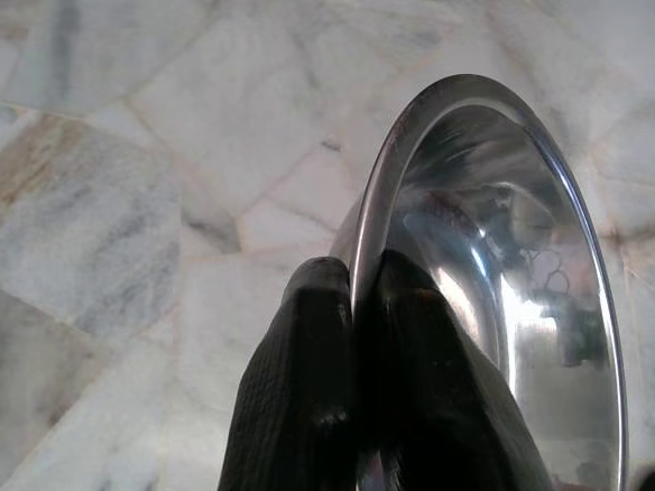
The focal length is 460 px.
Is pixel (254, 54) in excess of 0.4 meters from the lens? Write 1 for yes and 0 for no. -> 1
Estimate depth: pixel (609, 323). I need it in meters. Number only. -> 0.199
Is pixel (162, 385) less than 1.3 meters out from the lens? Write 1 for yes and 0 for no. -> 1
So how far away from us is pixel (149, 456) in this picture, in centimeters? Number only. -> 68.7
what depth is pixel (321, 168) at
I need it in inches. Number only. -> 30.9
